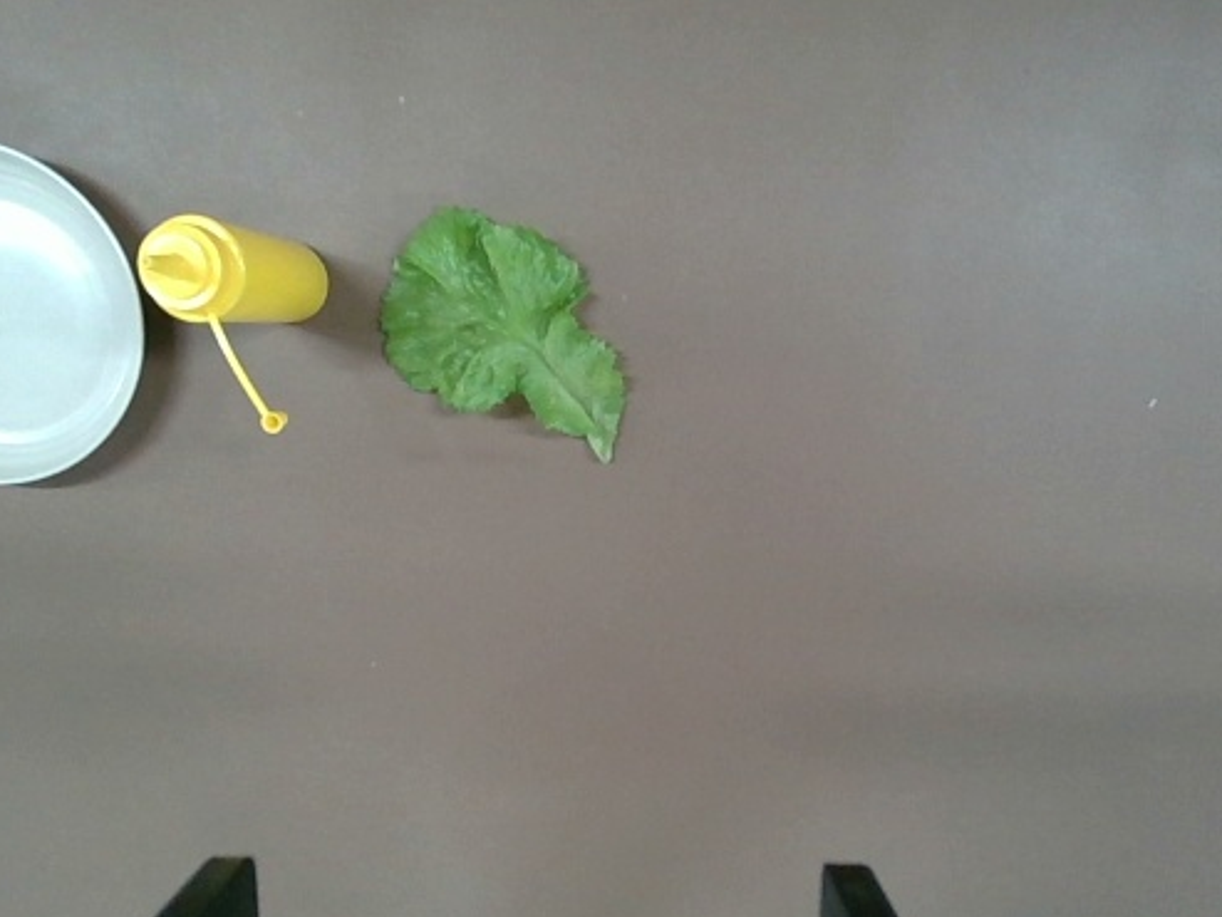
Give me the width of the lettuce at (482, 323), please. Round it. 14 cm.
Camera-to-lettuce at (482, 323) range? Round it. 56 cm.
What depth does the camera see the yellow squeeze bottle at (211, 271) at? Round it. 43 cm.
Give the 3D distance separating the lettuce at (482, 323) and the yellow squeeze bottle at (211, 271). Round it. 17 cm.
